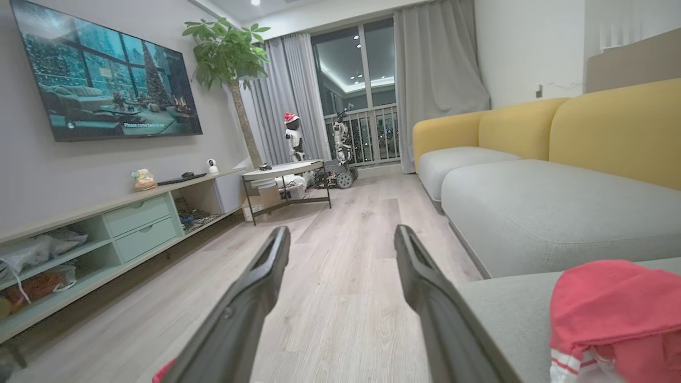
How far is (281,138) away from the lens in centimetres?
358.4

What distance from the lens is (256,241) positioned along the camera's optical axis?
1947 millimetres

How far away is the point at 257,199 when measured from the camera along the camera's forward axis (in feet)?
7.684

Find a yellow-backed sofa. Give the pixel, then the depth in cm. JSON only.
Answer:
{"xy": [612, 128], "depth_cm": 103.3}

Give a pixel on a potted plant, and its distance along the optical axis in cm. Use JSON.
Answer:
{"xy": [228, 52], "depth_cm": 268.1}

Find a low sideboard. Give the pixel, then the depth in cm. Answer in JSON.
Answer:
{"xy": [122, 224], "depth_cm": 142.5}

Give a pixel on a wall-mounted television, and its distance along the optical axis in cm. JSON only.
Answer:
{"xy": [106, 74], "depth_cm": 166.6}

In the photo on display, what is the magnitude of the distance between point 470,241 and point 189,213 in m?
2.010

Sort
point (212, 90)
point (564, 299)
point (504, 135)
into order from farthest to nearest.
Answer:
point (212, 90)
point (504, 135)
point (564, 299)

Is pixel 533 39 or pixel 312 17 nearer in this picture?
pixel 533 39

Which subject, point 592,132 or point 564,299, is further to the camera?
point 592,132

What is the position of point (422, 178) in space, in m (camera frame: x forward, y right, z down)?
(2.365, 0.735, -0.123)

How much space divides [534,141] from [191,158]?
260.3 cm

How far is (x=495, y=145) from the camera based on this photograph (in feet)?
7.149

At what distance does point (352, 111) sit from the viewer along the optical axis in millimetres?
3818

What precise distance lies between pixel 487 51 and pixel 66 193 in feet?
12.445

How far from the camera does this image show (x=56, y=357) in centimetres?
101.6

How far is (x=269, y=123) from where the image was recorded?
3538 millimetres

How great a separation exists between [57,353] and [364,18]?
412.4 cm

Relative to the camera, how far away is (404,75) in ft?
11.043

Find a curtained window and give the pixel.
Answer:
[367,90]

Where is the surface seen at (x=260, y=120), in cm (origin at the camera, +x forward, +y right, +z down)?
(349.0, -103.7, -94.6)
